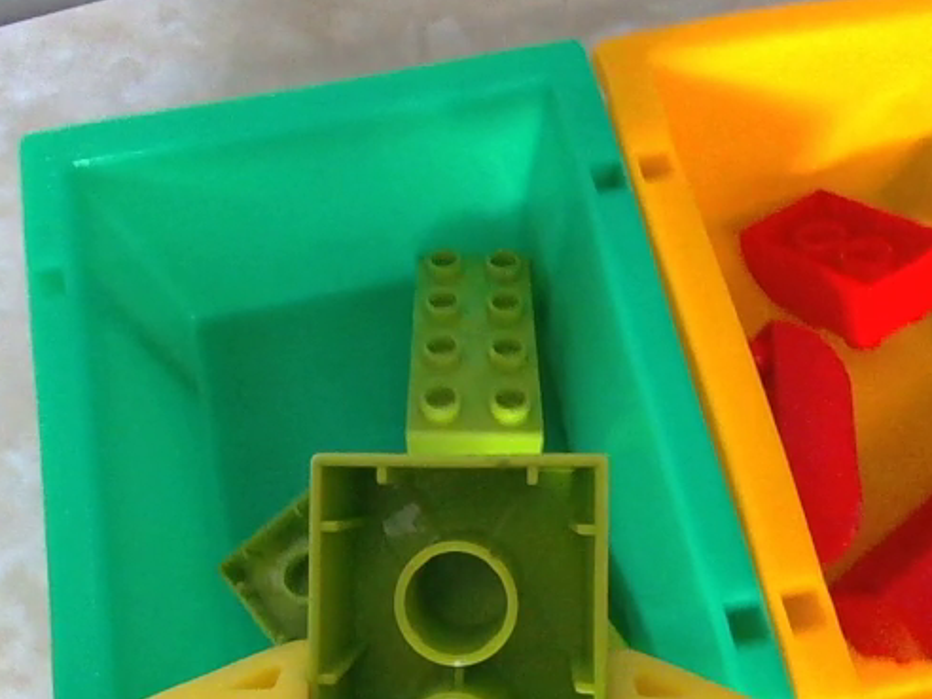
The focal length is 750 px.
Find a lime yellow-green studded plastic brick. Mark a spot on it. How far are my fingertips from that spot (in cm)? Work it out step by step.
Where the fingertips would meet: at (457, 689), depth: about 9.4 cm
Lime yellow-green studded plastic brick: at (474, 374), depth: about 18.0 cm
Forward = object depth - fingertip depth = 18.0 - 9.4 = 8.6 cm
Right of the fingertips: about 0.5 cm
Down from the fingertips: about -4.5 cm
Total distance = sqrt(forward^2 + right^2 + down^2) = sqrt(8.6^2 + 0.5^2 + (-4.5)^2) = 9.7 cm
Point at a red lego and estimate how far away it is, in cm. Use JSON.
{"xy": [849, 268], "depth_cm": 19.8}
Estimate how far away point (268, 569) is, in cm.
18.3
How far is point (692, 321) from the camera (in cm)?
14.1
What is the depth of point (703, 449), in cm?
13.4
